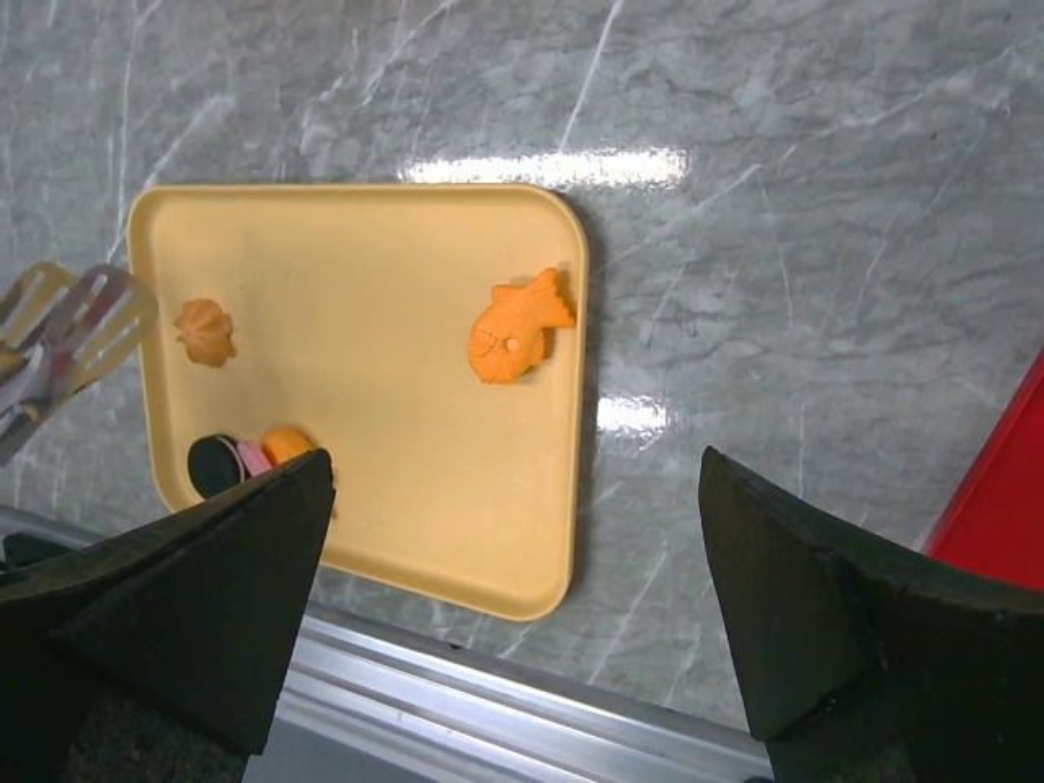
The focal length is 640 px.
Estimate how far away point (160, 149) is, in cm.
39.4
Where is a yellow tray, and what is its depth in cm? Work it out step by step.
Pixel: (353, 286)
Edges: (358, 186), (358, 573)
Apparent size = 573 − 186 = 387 px
True size ≈ 22.3 cm
Distance = focal length × true size / apparent size = 640 × 22.3 / 387 = 36.9 cm
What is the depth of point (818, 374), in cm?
26.7
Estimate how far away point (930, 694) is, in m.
0.061
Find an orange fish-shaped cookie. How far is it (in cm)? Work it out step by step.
Pixel: (506, 343)
Edges: (469, 348), (568, 310)
Apparent size = √((568 − 469)² + (348 − 310)²) = 106 px
True size ≈ 5.1 cm
Distance = focal length × true size / apparent size = 640 × 5.1 / 106 = 30.8 cm
